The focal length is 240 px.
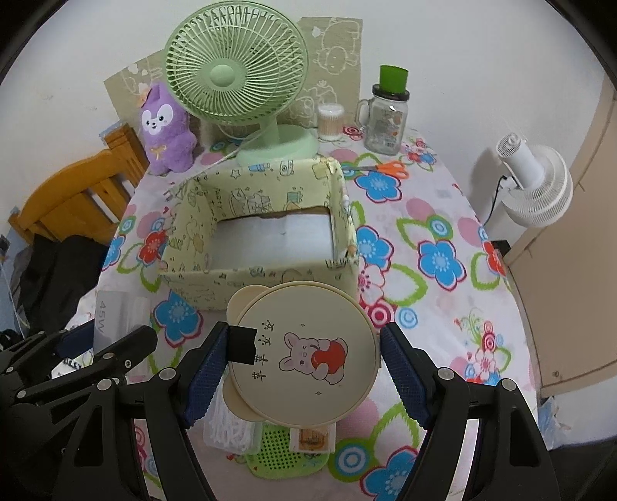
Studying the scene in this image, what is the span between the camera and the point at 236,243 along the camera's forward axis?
328 mm

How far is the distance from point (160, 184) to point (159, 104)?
0.19 meters

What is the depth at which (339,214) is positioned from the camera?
0.808 ft

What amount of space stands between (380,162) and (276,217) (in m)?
0.24

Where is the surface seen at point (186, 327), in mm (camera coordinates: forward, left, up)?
(275, 157, -84)

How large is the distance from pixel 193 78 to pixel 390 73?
1.036ft

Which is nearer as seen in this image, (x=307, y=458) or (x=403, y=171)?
(x=307, y=458)

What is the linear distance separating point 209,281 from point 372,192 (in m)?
0.30

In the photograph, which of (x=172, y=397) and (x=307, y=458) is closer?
(x=172, y=397)

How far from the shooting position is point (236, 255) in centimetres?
31.8

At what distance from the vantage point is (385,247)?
0.32 metres

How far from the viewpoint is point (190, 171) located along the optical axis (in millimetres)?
453

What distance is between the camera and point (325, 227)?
0.33m

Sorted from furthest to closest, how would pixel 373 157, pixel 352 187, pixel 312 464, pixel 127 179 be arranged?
pixel 127 179, pixel 373 157, pixel 352 187, pixel 312 464

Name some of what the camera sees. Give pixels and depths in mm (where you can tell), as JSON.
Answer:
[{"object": "green fan", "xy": [235, 73], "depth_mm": 219}, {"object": "glass jar", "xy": [387, 115]}, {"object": "charger", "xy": [105, 315], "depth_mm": 114}, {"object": "purple plush", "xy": [164, 127], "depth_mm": 367}]

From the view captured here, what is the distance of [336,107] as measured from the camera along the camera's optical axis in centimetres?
42.0

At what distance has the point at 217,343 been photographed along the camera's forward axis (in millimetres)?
92

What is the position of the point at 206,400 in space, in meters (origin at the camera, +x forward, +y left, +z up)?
(0.073, 0.038, -0.052)
